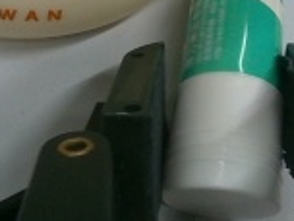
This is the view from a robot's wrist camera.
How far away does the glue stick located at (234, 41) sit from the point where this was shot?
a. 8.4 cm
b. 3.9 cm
a
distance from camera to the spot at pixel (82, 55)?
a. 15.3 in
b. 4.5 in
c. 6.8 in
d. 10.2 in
b
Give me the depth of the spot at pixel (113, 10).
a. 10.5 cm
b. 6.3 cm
a
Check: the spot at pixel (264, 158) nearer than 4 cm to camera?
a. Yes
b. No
b
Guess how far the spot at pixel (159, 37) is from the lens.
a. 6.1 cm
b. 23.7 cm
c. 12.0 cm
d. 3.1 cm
c
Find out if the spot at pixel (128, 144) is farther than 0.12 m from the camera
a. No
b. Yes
a
